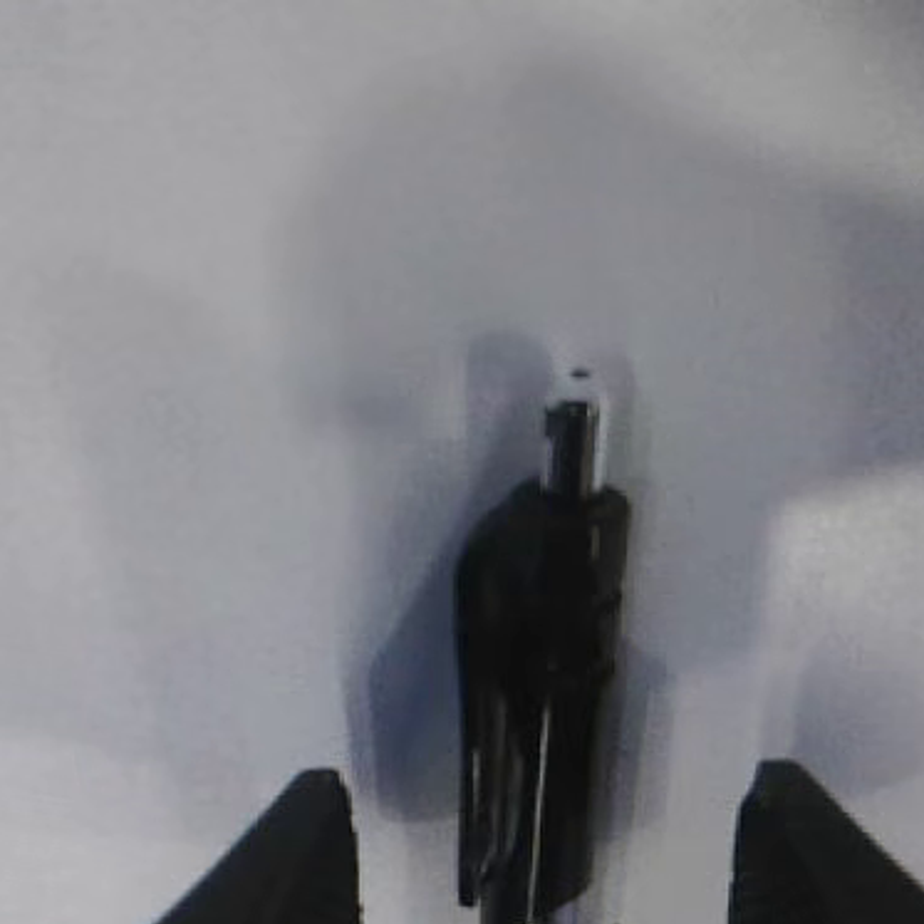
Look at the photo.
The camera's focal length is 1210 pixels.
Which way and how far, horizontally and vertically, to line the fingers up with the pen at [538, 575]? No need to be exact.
0cm to the left, 3cm up
